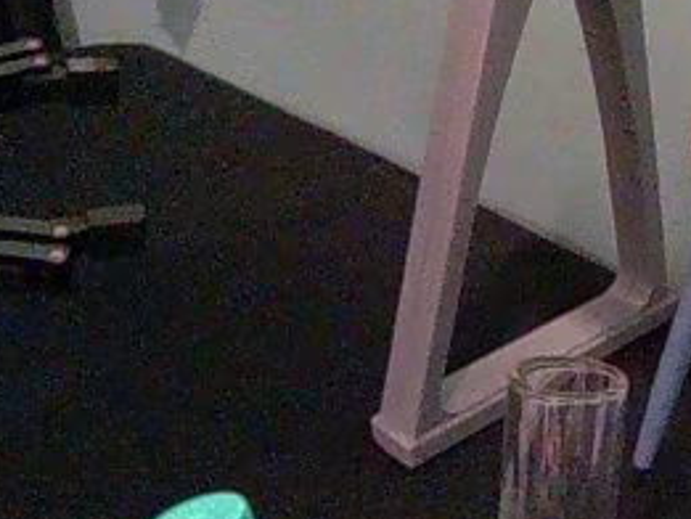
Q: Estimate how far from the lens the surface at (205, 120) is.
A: 74.0 centimeters
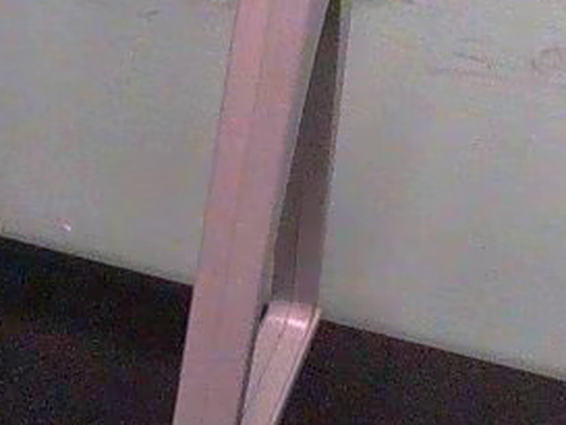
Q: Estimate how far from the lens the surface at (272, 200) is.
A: 24.1 centimeters
